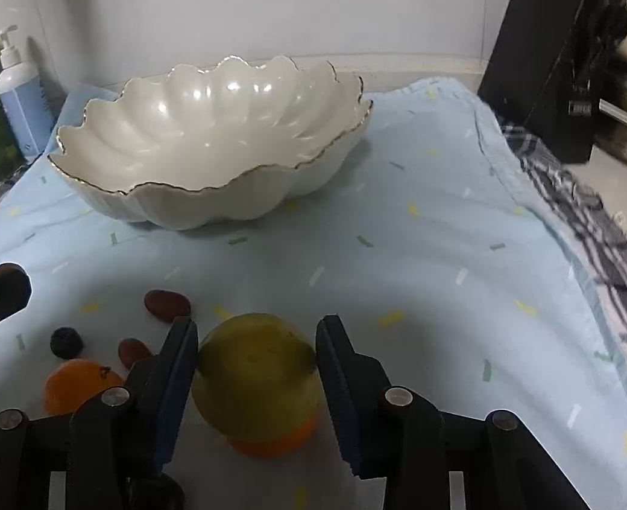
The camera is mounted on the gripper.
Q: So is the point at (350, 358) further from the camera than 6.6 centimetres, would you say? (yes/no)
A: Yes.
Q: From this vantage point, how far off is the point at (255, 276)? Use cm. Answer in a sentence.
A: The point at (255, 276) sits 23.9 centimetres from the camera.
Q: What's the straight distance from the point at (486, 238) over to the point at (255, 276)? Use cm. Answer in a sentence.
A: The 3D distance between the point at (486, 238) and the point at (255, 276) comes to 17.3 centimetres.
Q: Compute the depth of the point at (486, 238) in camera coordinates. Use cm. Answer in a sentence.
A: The distance from the camera to the point at (486, 238) is 26.3 centimetres.
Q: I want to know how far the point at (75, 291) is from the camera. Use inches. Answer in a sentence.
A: From the viewpoint of this photo, the point at (75, 291) is 8.9 inches away.
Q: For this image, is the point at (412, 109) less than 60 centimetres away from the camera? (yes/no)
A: Yes.
